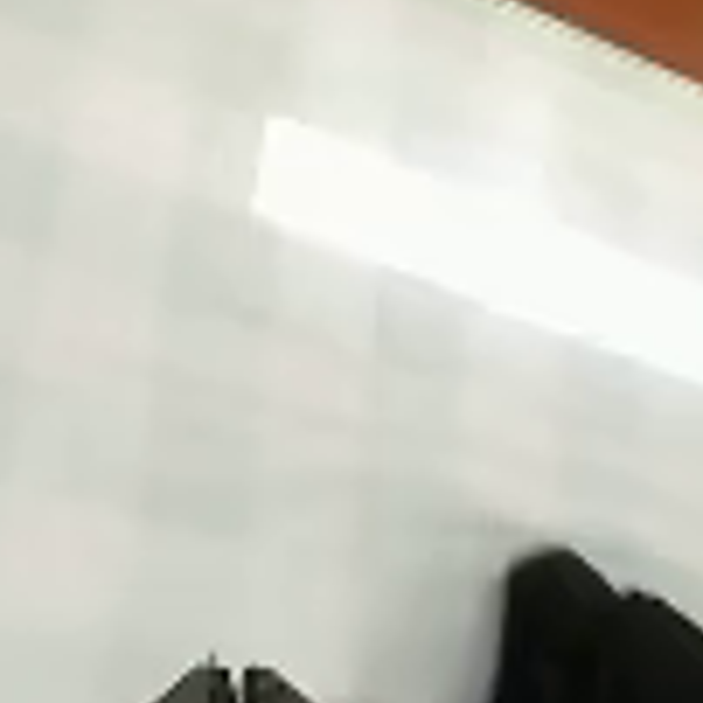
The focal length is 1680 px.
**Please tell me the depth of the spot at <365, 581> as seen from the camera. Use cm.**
It's 52.4 centimeters away.

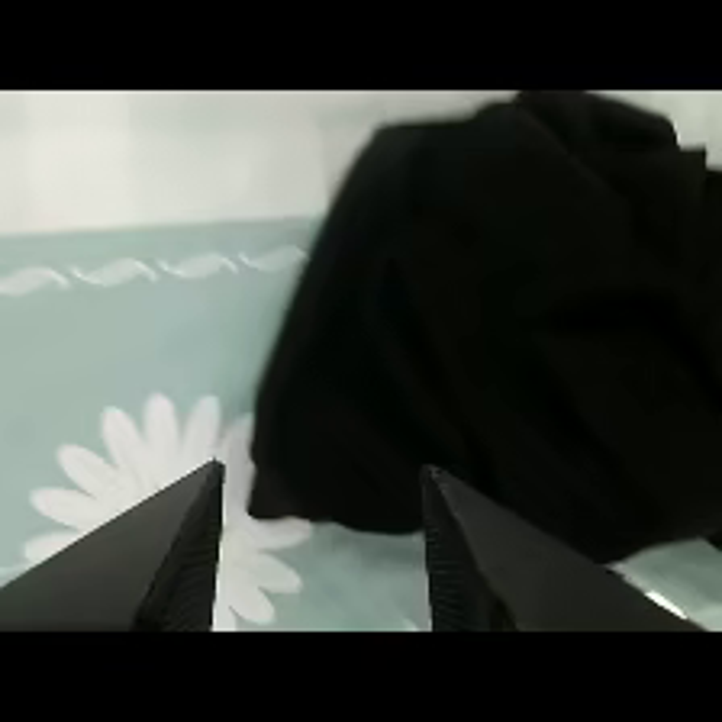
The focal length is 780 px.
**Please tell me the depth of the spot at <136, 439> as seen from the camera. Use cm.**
It's 31.9 centimeters away.

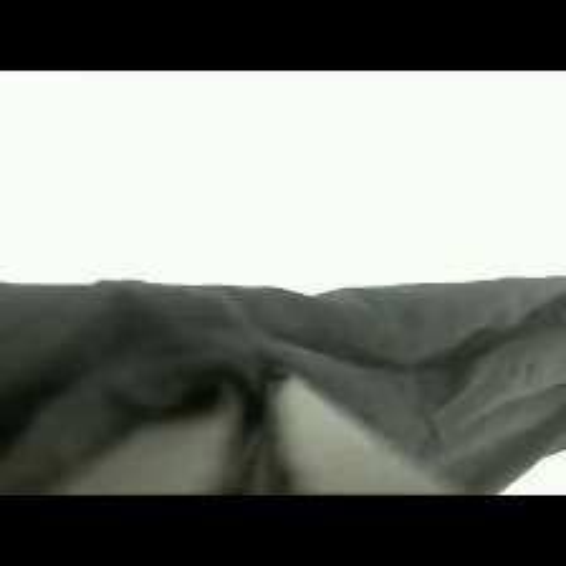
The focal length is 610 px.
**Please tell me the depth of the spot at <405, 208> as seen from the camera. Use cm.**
It's 28.8 centimeters away.

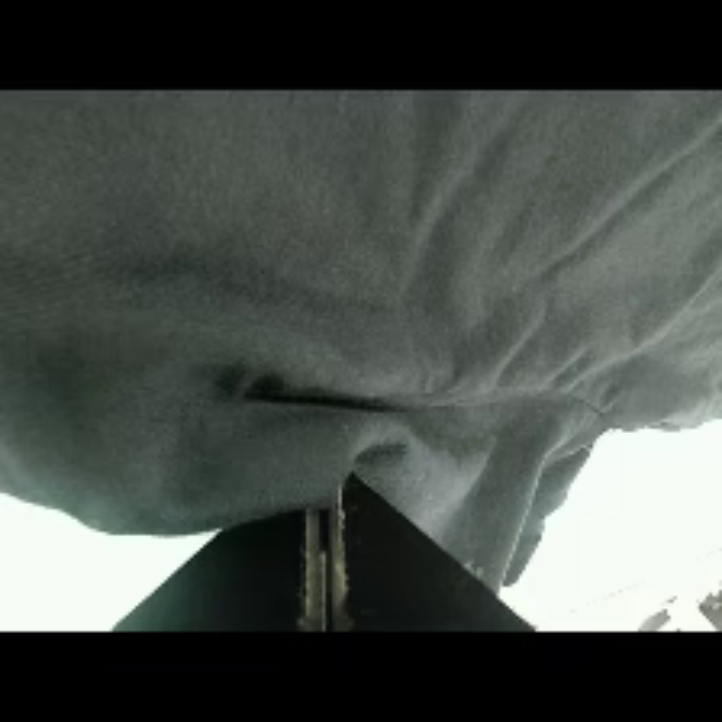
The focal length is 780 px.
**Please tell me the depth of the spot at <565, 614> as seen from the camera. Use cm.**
It's 41.9 centimeters away.

